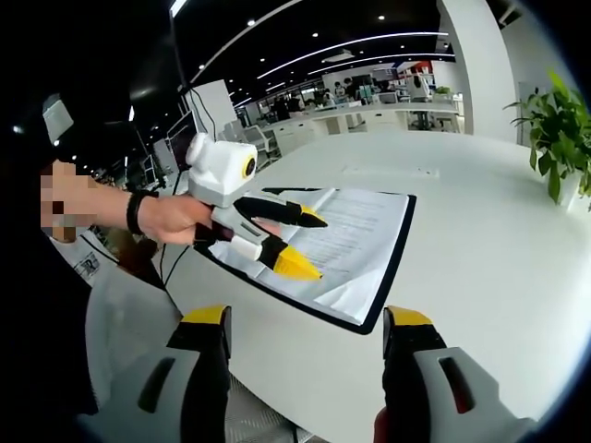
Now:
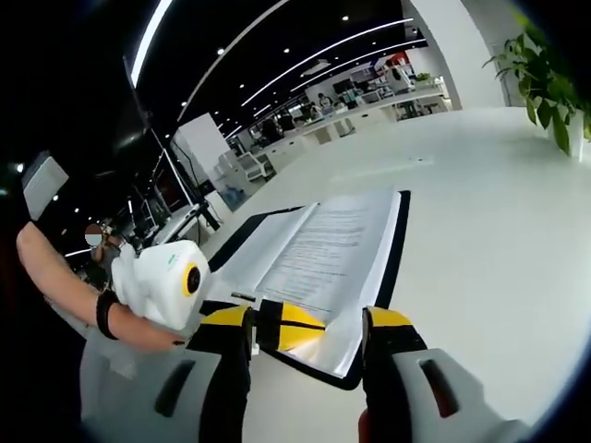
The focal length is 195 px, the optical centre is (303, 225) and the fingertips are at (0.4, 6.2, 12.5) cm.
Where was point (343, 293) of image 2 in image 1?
[360, 263]
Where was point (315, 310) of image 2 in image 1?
[336, 271]
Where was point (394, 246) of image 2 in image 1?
[400, 238]
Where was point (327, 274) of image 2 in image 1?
[346, 247]
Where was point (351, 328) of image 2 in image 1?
[368, 290]
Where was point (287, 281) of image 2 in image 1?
[311, 248]
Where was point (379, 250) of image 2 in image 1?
[390, 238]
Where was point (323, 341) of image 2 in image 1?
[344, 295]
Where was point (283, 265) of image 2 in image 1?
[306, 235]
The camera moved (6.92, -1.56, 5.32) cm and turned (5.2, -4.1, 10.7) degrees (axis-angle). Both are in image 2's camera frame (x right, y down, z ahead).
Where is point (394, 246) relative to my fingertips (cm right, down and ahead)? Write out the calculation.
Same point in image 1: (400, 238)
Lens distortion: too large to triangulate
Depth by eye ≈ 23.2 cm
Right of the camera ≈ 11.8 cm
Down from the camera ≈ 2.8 cm
From the fingertips = (right, down, depth) - fingertips = (11.8, 2.8, 23.2) - (0.4, 6.2, 12.5) = (11.4, -3.4, 10.7) cm
Between the fingers? no
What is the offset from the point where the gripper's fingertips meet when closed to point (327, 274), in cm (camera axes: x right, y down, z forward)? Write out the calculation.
Same point in image 1: (346, 247)
Lens distortion: small
Without the rotation = (346, 247) rotated by (-5.2, 4.1, -10.7) degrees = (367, 256)
Parallax in x = 367 - 327 = 40 px
Pixels from centre = 367 - 303 = 64 px
Depth = (focal length * move right - pixels from centre * move ahead) / parallax = (195 * 6.92 - 64 * 5.32) / 40 = (1349.4 - 340.48) / 40 = 1008.92 / 40 = 25.2 cm
Right of the camera ≈ 3.2 cm
Down from the camera ≈ 6.5 cm
From the fingertips = (right, down, depth) - fingertips = (3.2, 6.5, 25.2) - (0.4, 6.2, 12.5) = (2.8, 0.3, 12.7) cm
Between the fingers? no
